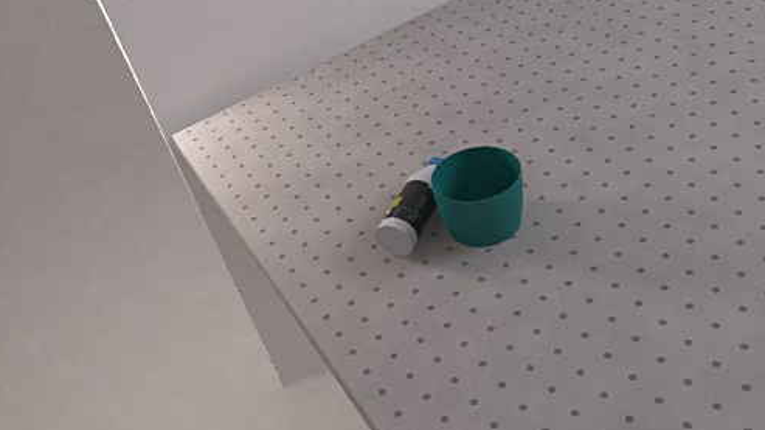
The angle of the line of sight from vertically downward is 51 deg.
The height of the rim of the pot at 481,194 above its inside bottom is 0.068 meters.
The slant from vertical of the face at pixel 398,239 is 1 deg.
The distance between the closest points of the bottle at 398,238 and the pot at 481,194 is 0.010 meters.
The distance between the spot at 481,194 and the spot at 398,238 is 0.133 meters.
